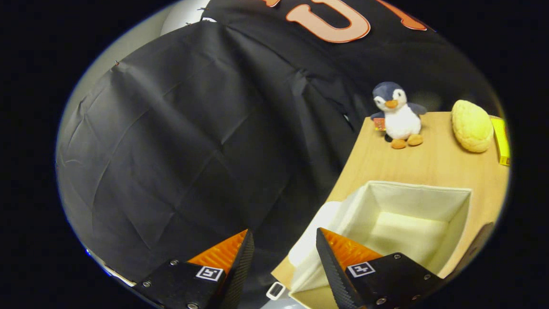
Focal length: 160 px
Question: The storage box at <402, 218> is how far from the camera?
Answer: It's about 215 mm away.

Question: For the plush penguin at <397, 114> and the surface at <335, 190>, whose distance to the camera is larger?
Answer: The surface at <335, 190> is further away.

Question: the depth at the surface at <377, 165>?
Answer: Approximately 423 mm.

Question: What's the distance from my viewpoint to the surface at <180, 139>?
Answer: Its depth is about 574 mm.

